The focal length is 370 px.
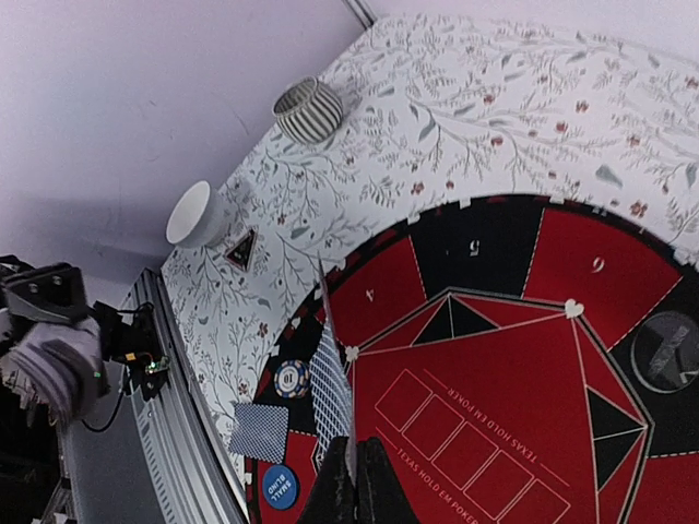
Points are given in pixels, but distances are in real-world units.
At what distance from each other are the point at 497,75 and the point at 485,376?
1.208ft

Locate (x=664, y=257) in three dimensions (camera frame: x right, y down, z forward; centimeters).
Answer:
(25.3, -0.2, 22.7)

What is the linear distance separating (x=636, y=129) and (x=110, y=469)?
91.9cm

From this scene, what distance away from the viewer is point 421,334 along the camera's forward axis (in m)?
0.33

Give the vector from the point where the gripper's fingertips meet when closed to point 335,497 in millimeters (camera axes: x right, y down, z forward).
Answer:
(-4, -5, -30)

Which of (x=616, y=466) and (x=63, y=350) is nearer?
(x=63, y=350)

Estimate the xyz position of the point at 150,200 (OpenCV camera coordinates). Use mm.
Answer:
(-406, -120, 672)

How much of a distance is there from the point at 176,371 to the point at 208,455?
15.9cm

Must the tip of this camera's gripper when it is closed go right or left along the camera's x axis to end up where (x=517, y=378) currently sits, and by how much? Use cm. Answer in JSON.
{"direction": "right", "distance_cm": 12.8}

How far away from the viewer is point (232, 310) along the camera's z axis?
49.3cm

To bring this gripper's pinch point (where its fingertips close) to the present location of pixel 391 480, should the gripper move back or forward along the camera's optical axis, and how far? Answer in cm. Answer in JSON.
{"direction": "back", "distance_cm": 2.5}

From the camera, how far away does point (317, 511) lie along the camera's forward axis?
6.0cm

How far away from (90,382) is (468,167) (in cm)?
38.5

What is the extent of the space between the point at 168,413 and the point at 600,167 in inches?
24.73

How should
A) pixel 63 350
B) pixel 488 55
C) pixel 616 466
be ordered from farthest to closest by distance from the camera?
pixel 488 55 > pixel 616 466 > pixel 63 350

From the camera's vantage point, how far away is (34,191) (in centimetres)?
52.1

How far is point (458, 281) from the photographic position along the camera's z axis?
329mm

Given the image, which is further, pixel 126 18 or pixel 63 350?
pixel 126 18

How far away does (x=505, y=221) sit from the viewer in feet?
1.07

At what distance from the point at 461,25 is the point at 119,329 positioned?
74.1 cm

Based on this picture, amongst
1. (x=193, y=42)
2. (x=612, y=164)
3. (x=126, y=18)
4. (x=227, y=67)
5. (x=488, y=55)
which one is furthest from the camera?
(x=227, y=67)

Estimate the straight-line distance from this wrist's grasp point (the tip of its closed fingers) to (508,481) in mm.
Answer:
210

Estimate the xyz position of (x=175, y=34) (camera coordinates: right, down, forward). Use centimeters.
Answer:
(-31.8, -40.8, 53.7)

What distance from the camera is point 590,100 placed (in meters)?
0.33

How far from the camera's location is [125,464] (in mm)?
489

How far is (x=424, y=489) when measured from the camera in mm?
258

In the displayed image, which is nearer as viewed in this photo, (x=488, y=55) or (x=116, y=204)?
(x=488, y=55)
